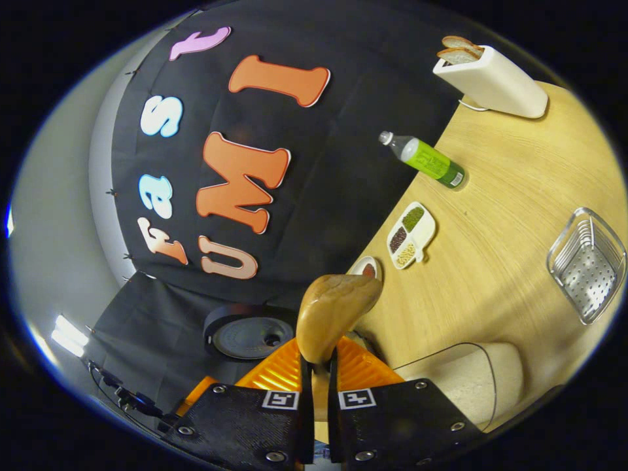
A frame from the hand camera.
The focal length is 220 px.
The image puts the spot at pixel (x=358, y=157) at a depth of 57 cm.
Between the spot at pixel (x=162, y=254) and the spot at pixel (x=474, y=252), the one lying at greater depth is the spot at pixel (x=162, y=254).
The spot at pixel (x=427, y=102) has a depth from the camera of 43 cm.
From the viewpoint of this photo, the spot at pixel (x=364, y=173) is 60 cm away.
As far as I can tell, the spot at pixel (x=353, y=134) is 53 cm from the camera.
